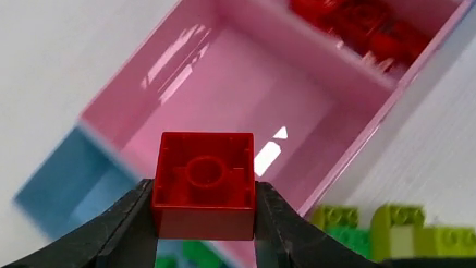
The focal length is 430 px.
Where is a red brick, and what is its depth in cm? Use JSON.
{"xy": [204, 184], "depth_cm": 13.3}
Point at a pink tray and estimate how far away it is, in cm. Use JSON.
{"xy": [240, 94], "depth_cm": 35.8}
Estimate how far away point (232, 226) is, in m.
0.135
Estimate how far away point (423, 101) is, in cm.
33.1
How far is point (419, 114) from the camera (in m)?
0.330
